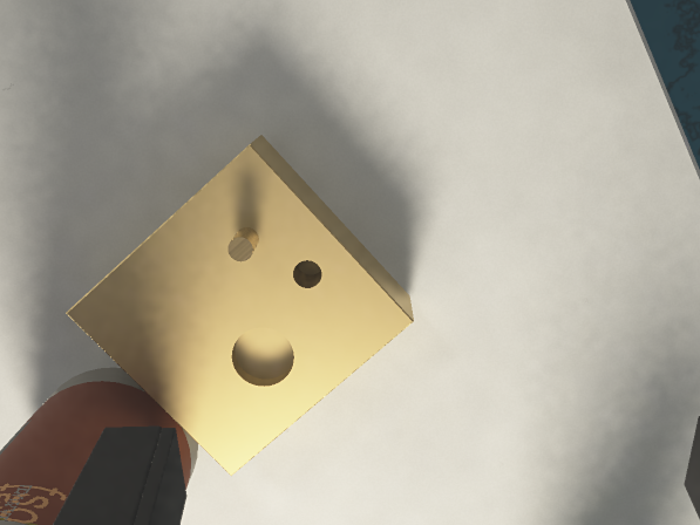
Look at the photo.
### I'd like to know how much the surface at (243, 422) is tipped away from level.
~0°.

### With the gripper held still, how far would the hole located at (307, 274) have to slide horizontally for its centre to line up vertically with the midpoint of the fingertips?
~3.6 cm.

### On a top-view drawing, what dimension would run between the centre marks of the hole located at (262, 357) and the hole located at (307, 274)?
~3.5 cm.

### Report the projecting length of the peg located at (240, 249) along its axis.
~1.6 cm.

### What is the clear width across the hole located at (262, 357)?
~2.3 cm.

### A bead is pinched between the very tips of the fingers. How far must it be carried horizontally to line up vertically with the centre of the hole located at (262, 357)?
~6.7 cm.

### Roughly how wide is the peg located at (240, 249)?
~0.8 cm.

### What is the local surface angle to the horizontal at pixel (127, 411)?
~90°.

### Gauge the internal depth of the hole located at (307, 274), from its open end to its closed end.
~1.9 cm.

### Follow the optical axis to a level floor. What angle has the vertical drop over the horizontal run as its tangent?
~76°.

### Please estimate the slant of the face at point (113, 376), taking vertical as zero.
~0°.

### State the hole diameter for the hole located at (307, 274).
~1.0 cm.

